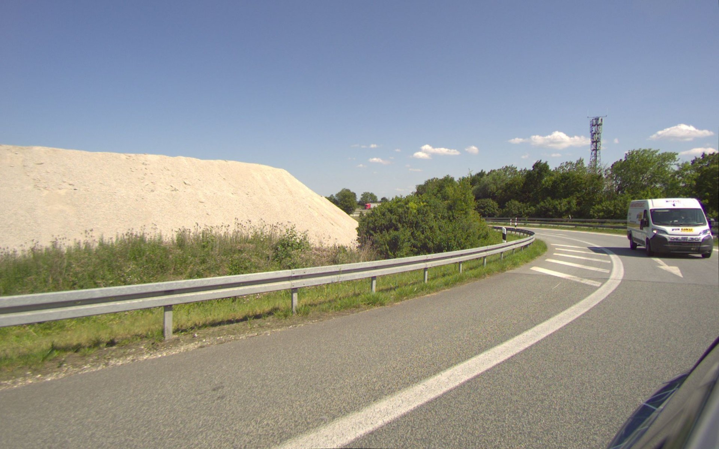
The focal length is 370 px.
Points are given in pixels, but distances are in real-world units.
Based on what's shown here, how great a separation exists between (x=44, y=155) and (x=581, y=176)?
7572 centimetres

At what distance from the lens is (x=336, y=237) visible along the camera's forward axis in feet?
113

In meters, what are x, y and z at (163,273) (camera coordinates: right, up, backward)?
(-7.00, -1.87, -13.56)

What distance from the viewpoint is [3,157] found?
26.5 metres

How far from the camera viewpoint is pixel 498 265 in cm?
1211

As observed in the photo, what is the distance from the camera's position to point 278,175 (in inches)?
1575

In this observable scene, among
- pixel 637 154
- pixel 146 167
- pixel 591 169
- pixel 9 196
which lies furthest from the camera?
pixel 591 169

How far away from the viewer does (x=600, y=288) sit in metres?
8.29

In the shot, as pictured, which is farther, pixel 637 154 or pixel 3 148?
pixel 637 154

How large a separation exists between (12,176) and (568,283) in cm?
3327

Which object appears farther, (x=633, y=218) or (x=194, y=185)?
(x=194, y=185)

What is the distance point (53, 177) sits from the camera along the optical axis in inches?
1049

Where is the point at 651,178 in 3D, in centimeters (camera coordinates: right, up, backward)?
(4413, 596, -5531)

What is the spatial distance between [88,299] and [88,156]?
2432cm

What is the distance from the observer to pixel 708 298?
7.15m

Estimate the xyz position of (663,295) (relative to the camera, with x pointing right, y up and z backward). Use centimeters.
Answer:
(631, -147, -759)

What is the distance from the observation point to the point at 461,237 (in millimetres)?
16880

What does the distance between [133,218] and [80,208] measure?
10.6ft

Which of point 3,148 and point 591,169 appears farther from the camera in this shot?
point 591,169

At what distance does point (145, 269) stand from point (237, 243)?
13.6 feet

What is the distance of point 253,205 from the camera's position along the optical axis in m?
33.1

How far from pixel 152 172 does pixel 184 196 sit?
3.98 meters

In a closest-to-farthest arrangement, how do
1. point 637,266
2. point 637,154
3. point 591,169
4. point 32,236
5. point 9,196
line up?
1. point 637,266
2. point 32,236
3. point 9,196
4. point 637,154
5. point 591,169
